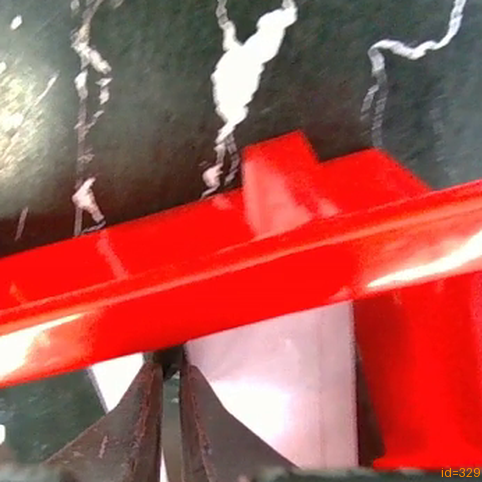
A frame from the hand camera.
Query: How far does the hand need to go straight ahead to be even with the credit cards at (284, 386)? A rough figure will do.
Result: About 1 centimetre.
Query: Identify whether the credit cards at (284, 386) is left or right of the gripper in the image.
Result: Right.
